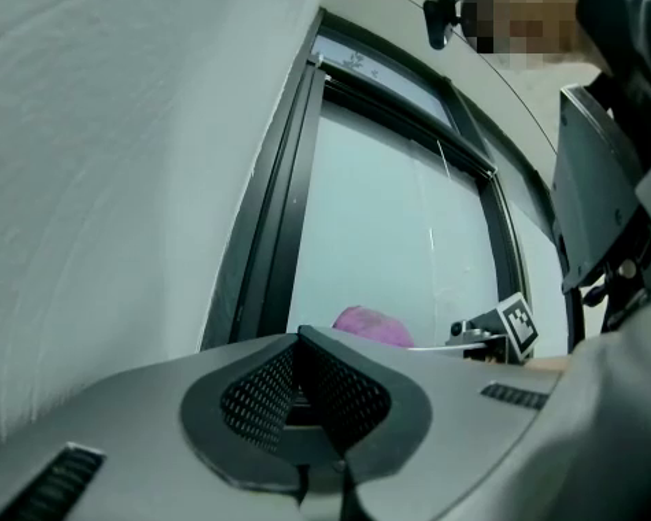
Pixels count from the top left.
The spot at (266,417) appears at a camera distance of 8.2 centimetres.
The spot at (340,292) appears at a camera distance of 39.7 centimetres.
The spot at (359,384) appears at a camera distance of 7.5 centimetres.
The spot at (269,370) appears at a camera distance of 8.2 centimetres.
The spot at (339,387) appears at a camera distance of 8.4 centimetres.
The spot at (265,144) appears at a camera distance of 30.1 centimetres.
